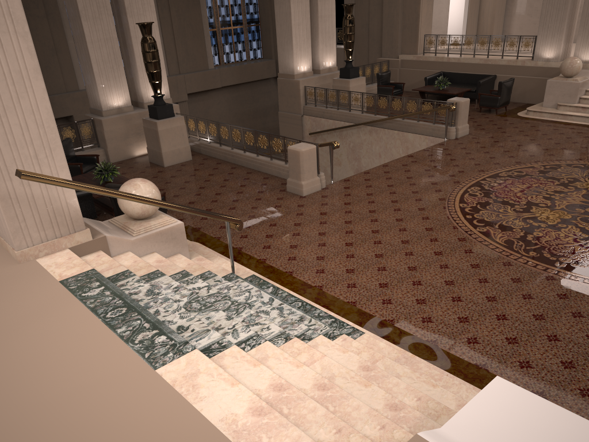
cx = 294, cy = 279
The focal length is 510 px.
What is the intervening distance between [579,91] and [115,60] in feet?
36.3

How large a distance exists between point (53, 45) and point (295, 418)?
678 inches

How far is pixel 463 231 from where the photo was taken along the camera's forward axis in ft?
24.0

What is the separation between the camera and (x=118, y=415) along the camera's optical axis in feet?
10.0

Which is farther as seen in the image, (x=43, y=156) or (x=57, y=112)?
(x=57, y=112)

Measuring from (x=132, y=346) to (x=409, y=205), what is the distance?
5764 millimetres

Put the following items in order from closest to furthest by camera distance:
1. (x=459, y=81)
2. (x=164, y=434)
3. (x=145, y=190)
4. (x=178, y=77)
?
(x=164, y=434) → (x=145, y=190) → (x=459, y=81) → (x=178, y=77)

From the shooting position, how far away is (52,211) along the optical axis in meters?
5.03

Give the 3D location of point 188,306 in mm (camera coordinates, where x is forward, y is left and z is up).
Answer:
(4605, 964, -248)

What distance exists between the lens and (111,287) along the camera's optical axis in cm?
445

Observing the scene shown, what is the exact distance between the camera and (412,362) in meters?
4.59

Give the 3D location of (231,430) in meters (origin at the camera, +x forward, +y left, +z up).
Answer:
(2.90, 0.36, -0.87)

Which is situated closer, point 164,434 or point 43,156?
point 164,434

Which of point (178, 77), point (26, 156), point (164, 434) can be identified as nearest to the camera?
point (164, 434)

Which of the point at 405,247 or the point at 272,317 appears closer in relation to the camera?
the point at 272,317

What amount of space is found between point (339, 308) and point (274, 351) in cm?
191

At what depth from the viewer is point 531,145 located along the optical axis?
10.8 meters

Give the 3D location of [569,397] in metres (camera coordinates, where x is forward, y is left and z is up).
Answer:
(4.30, -2.33, -1.01)

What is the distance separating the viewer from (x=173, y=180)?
10156mm

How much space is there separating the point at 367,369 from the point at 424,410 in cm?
60

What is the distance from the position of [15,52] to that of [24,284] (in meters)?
2.02

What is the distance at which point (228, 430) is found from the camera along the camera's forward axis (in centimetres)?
290

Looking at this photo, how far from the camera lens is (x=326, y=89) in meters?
14.0
